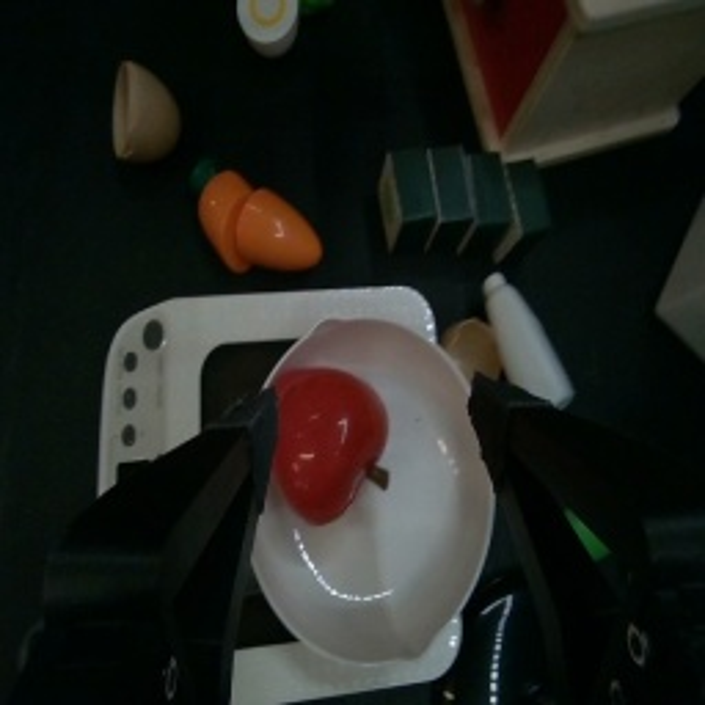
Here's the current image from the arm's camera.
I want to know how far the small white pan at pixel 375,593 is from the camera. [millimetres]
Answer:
approximately 207 millimetres
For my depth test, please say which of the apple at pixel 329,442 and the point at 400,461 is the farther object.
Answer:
the point at 400,461
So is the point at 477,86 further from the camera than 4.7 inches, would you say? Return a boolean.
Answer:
true
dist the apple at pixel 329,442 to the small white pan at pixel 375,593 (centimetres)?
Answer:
approximately 6.8 centimetres
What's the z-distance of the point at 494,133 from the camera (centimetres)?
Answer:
approximately 27.9 centimetres
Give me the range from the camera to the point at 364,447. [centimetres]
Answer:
approximately 18.6 centimetres
